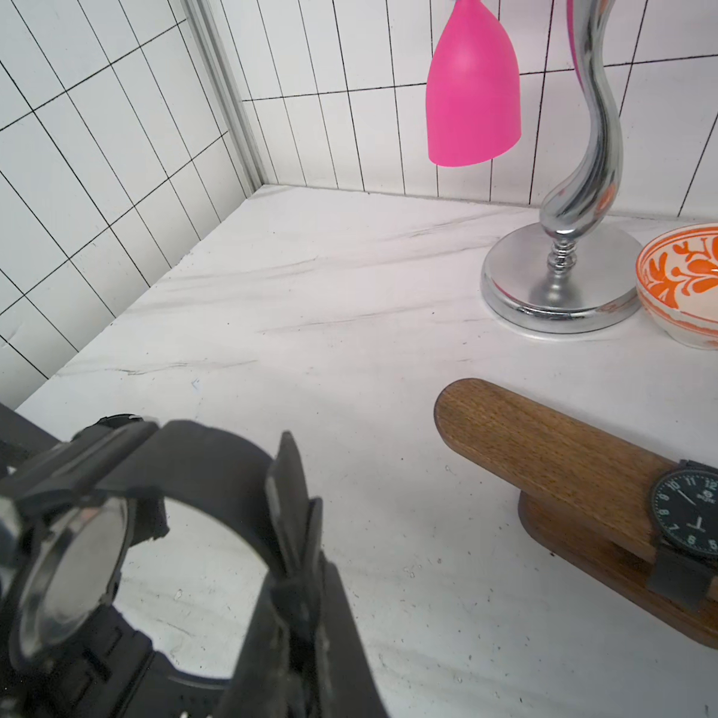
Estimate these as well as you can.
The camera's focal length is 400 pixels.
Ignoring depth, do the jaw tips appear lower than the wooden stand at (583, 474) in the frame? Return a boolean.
True.
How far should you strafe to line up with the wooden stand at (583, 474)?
7.0 in to the right, approximately.
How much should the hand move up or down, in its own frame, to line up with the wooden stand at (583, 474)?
The gripper's vertical error to the wooden stand at (583, 474), expressed in its own frame, is 3.5 in down.
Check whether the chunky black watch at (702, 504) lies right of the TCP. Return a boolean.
true
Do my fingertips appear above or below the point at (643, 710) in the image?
The fingertips appear above the point at (643, 710) in the image.
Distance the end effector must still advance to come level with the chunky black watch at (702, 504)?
4.0 in in the pointing direction.
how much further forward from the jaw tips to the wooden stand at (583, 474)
Roughly 5.4 in.
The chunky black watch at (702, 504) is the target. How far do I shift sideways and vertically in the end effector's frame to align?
Go 8.6 in to the right and 3.0 in down.
